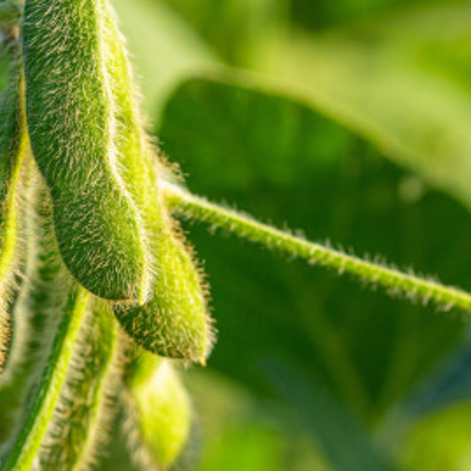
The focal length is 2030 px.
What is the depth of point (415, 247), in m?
0.330
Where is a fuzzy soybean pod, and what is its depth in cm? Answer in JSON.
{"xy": [81, 116], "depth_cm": 24.5}
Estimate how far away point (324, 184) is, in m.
0.321
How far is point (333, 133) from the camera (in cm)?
31.7
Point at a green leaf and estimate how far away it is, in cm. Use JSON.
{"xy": [330, 209], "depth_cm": 32.4}
